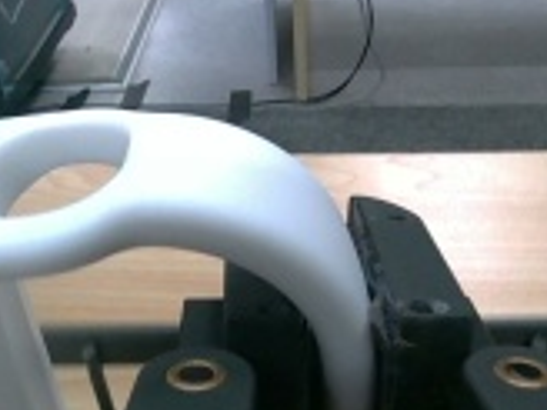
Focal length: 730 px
nearer to lens (the spot at (x=275, y=238) / the spot at (x=221, y=95)) = The spot at (x=275, y=238).
the spot at (x=278, y=88) depth value = 6 feet.
camera range to the spot at (x=25, y=45) = 5 feet.
the spot at (x=545, y=1) depth = 7 feet.
